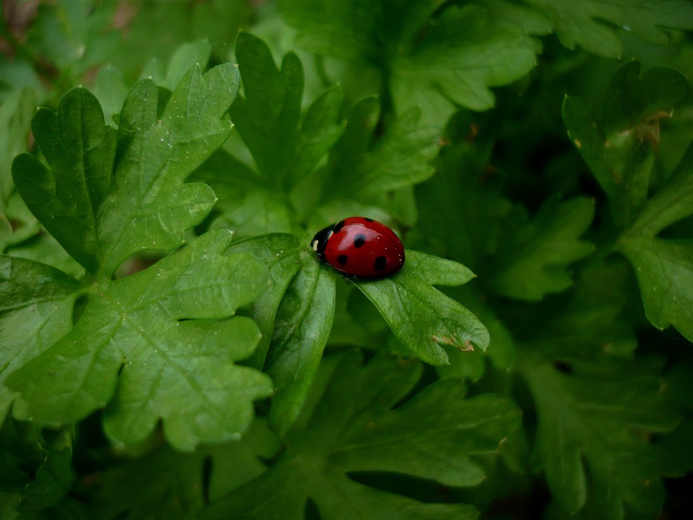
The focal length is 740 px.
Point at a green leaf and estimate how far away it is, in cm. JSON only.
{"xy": [159, 351], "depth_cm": 5.3}
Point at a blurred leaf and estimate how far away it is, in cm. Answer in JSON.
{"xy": [137, 174], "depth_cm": 5.8}
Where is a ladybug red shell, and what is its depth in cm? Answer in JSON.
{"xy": [360, 247], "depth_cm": 5.9}
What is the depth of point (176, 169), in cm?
5.7
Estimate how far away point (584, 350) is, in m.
0.069
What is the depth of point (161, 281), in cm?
5.6
